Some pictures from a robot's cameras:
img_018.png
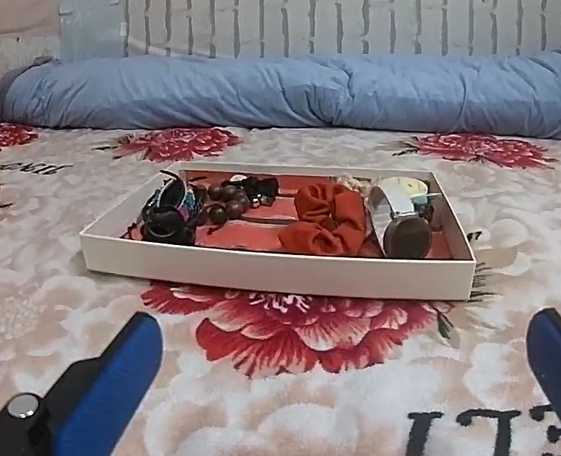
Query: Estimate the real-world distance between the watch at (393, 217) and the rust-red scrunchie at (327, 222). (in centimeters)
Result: 6.6 cm
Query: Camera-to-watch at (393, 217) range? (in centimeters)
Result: 35.9 cm
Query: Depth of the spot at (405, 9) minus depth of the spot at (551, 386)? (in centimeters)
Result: 108.3 cm
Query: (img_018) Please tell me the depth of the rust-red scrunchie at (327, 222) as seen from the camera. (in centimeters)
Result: 40.0 cm
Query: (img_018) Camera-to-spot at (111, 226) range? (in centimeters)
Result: 41.9 cm
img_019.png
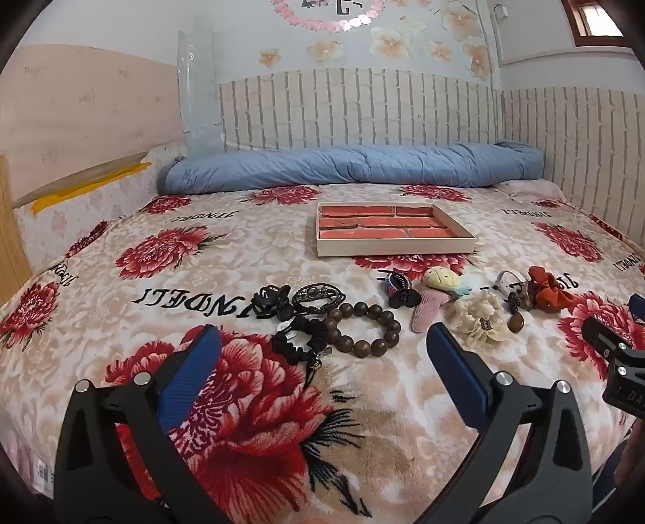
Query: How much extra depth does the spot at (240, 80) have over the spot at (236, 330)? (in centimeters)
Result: 85.0 cm
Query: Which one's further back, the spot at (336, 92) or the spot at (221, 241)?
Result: the spot at (336, 92)
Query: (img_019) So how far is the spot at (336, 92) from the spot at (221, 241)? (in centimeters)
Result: 114.8 cm
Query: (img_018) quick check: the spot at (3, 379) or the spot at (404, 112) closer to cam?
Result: the spot at (3, 379)
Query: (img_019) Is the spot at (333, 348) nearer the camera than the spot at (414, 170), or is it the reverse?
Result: the spot at (333, 348)
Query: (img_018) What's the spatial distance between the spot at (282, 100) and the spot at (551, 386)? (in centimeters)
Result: 89.2 cm
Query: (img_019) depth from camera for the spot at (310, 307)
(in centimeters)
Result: 30.9 cm
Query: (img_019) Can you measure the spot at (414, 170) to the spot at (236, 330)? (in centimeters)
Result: 96.4 cm
